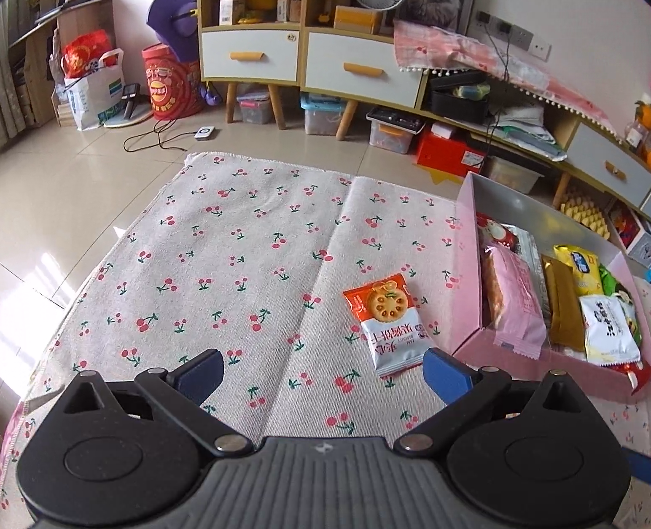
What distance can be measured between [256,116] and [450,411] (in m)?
1.205

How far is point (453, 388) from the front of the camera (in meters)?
0.101

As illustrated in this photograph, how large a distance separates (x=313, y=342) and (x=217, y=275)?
3.74 inches

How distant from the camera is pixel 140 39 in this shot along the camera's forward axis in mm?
998

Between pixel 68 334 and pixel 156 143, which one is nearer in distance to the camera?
pixel 68 334

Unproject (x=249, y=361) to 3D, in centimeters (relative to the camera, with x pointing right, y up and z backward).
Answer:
(-5.0, -6.4, -19.6)

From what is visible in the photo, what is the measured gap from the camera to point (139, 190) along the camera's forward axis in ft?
2.768

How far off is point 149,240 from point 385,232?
21.9cm

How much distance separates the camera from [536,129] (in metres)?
0.797

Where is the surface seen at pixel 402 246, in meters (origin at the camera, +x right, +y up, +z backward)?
(0.070, 0.017, -0.278)

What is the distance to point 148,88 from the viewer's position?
1096mm

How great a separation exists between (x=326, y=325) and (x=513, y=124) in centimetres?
97.6

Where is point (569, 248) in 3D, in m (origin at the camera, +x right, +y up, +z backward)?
(0.284, 0.023, -0.284)

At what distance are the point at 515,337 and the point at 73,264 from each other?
94.7 centimetres

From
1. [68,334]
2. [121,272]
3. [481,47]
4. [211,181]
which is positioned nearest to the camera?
[68,334]

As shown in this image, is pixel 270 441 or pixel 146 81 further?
pixel 146 81

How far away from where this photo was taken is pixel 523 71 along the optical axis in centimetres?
69.5

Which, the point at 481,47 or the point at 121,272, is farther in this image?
the point at 481,47

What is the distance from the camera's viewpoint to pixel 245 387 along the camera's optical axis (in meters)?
0.184

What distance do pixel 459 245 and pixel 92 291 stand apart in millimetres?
328

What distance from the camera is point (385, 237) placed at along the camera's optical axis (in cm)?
28.3

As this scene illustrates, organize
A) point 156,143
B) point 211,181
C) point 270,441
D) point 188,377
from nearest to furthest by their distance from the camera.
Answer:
1. point 270,441
2. point 188,377
3. point 211,181
4. point 156,143

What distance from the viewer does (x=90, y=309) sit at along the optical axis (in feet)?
0.664
